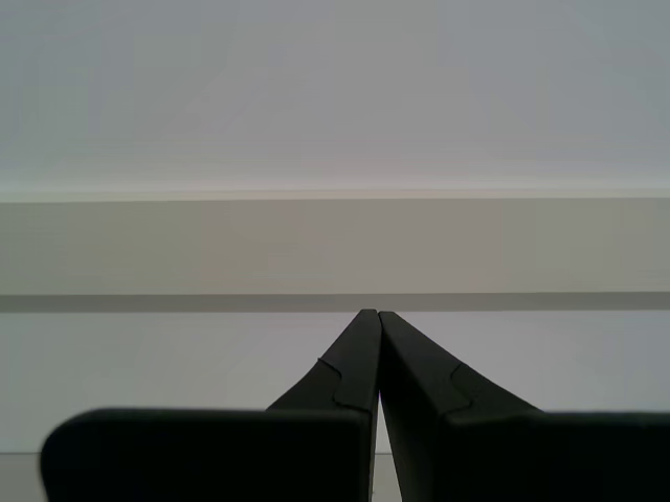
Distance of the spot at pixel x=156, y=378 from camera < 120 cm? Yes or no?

yes

